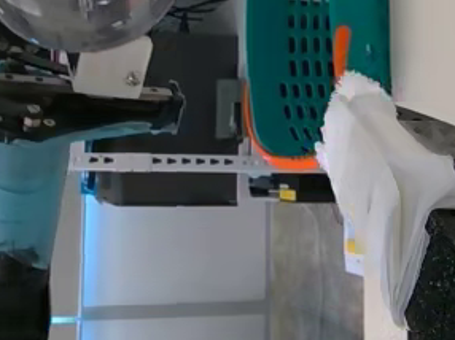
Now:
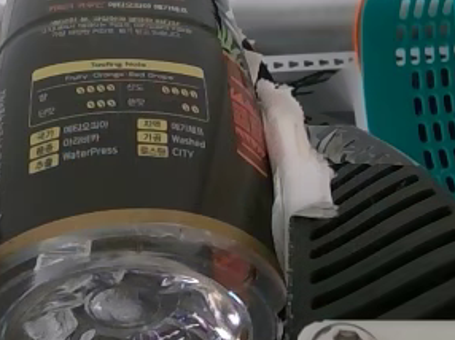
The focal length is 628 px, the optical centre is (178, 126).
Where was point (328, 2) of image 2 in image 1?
out of view
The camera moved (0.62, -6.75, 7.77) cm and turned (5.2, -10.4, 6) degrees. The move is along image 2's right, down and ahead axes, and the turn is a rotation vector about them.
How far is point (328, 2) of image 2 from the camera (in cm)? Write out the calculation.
Same point in image 1: out of view, so can't triangulate
Estimated depth ≈ 111.6 cm
